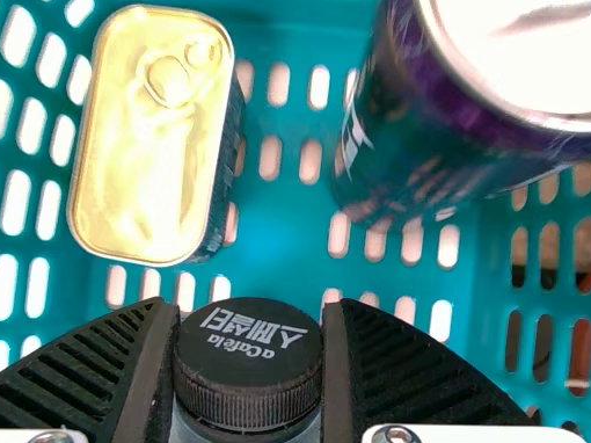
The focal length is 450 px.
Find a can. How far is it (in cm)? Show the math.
Position in the image: (160, 137)
Edges: (81, 122), (236, 150)
Apparent span = √((236 − 81)² + (150 − 122)²) = 158 px
True span ≈ 6.5 cm
Distance = focal length × true span ÷ apparent span = 450 × 6.5 ÷ 158 = 18.5 cm
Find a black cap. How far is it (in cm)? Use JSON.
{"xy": [248, 353], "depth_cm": 11.1}
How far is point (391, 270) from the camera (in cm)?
22.4
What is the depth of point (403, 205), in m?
0.147
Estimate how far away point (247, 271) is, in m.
0.227
